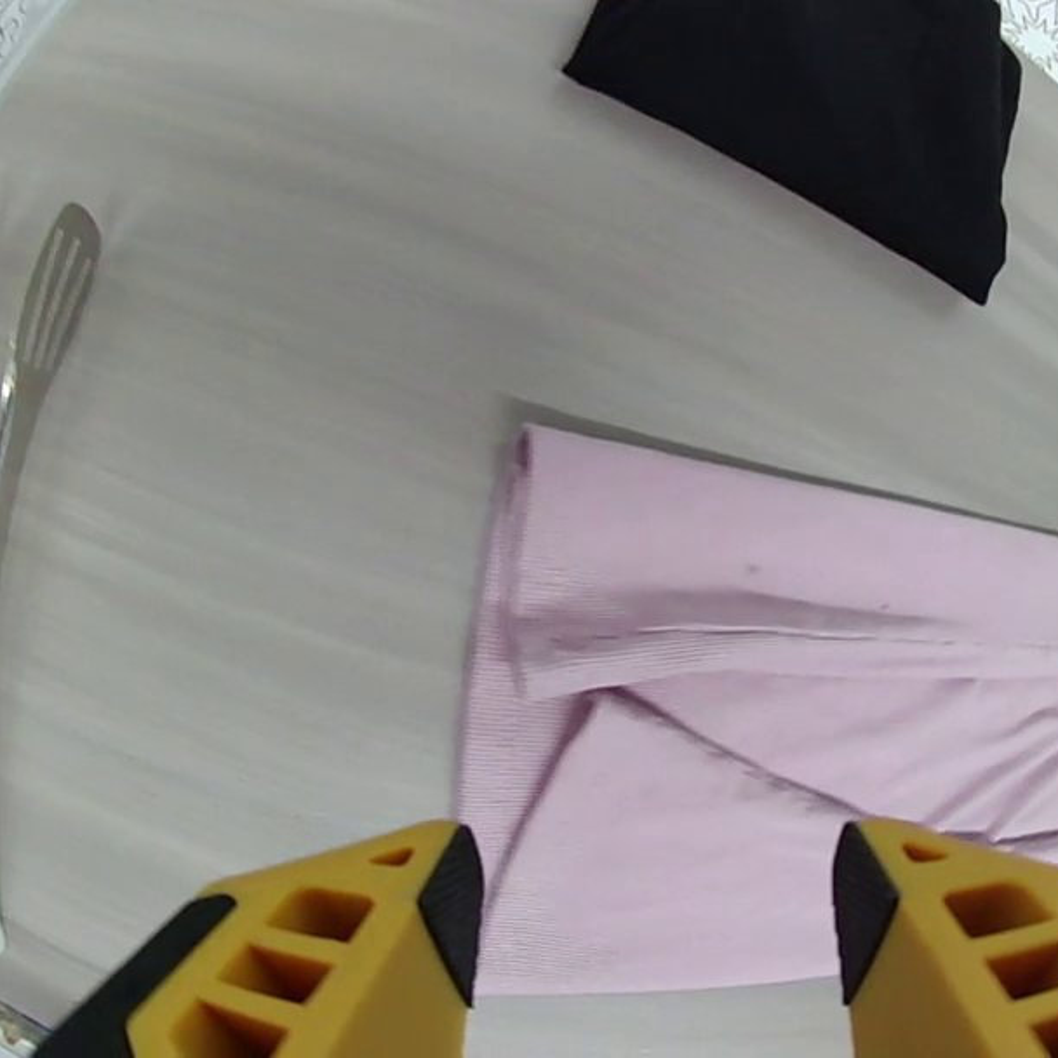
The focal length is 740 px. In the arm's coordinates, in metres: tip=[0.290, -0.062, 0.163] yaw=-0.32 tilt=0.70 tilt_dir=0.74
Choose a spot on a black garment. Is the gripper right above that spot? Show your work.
Black garment: pixel (874, 108)
Spot straight below the gripper: (465, 703)
Error right in the image ≈ 0.165 m
Error up in the image ≈ 0.256 m
Image right, in the arm's axes = (cos(yaw), sin(yaw)) = (cos(-0.32), sin(-0.32)) = (0.949, -0.315)
Image up, in the arm's axes = (-sin(yaw), cos(yaw)) = (0.315, 0.949)
Move = error right × image right + error up × image up = 0.165 × (0.949, -0.315) + 0.256 × (0.315, 0.949) = (0.237, 0.191) m
New position = tip + move = (0.290, -0.062) + (0.237, 0.191) = (0.527, 0.129) m
Distance to move = √(0.237² + 0.191²) = 0.304 m
Lined up (within 0.02 m)? 0.304 ≥ 0.02, so no
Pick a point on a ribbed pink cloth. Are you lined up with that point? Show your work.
Ribbed pink cloth: pixel (729, 663)
Spot straight below the gripper: (465, 703)
Error right in the image ≈ 0.098 m
Error up in the image ≈ 0.012 m
Image right, in the arm's axes = (cos(yaw), sin(yaw)) = (cos(-0.32), sin(-0.32)) = (0.949, -0.315)
Image up, in the arm's axes = (-sin(yaw), cos(yaw)) = (0.315, 0.949)
Move = error right × image right + error up × image up = 0.098 × (0.949, -0.315) + 0.012 × (0.315, 0.949) = (0.097, -0.019) m
New position = tip + move = (0.290, -0.062) + (0.097, -0.019) = (0.387, -0.081) m
Distance to move = √(0.097² + (-0.019)²) = 0.099 m
Lined up (within 0.02 m)? 0.099 ≥ 0.02, so no
